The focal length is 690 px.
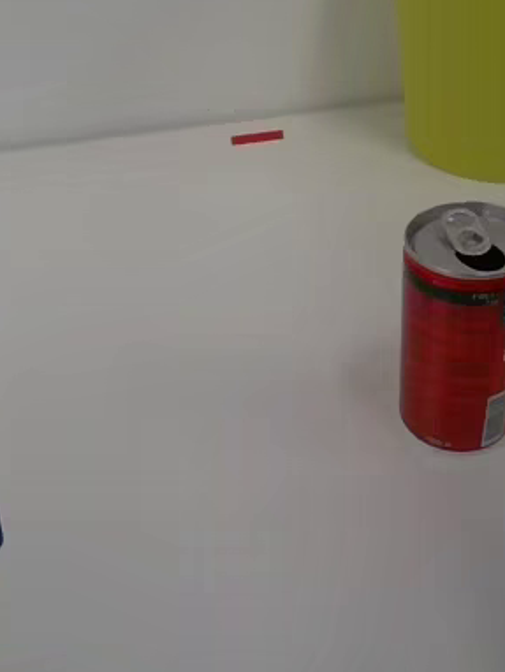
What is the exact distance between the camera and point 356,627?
251 millimetres

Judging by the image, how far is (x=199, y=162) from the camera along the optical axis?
0.571 m

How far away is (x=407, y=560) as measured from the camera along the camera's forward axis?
269 millimetres

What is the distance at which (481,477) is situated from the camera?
0.297m

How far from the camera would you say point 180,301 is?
42.6 centimetres

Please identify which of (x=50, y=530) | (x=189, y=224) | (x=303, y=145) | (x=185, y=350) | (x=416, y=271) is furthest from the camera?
(x=303, y=145)

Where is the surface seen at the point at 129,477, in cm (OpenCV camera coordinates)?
(-5.6, 6.5, 31.9)

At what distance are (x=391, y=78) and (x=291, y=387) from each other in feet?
1.236

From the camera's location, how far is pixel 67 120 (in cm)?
61.8

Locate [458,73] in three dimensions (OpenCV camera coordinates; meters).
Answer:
(0.138, -0.177, 0.454)

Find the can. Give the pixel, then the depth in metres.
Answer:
[468,328], 0.264 metres

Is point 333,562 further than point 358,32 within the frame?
No

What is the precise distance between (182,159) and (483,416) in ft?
1.216

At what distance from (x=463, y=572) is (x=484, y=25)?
33.2 centimetres

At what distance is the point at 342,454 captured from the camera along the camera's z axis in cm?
31.6

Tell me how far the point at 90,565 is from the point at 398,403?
6.14 inches

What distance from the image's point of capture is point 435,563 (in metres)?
0.267

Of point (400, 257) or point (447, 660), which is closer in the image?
point (447, 660)
